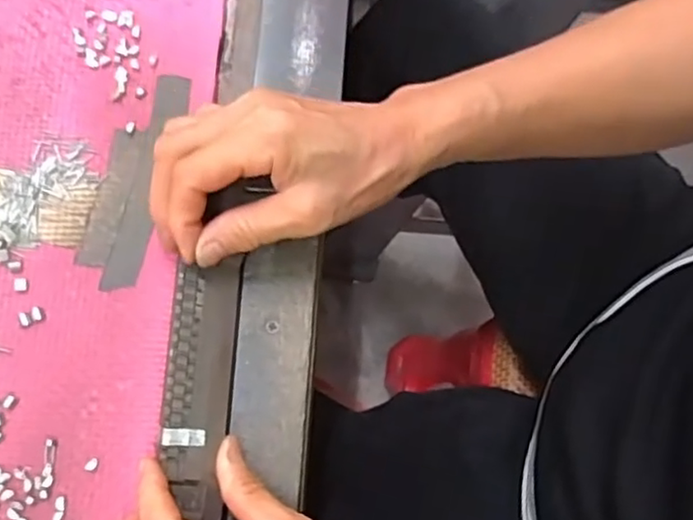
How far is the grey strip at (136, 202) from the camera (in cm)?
34.3
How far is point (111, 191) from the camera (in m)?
0.341
